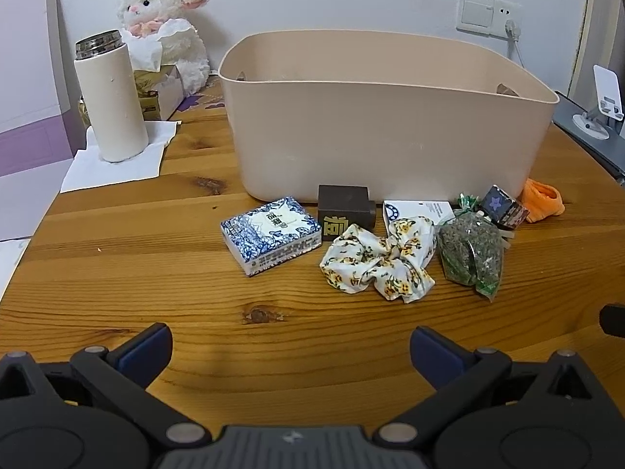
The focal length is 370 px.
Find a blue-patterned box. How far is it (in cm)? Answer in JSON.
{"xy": [271, 234], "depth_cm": 26.6}
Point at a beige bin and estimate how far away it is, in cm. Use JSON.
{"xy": [384, 137], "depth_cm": 26.4}
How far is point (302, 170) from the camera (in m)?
0.29
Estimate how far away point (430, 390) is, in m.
0.20
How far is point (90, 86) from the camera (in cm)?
32.6
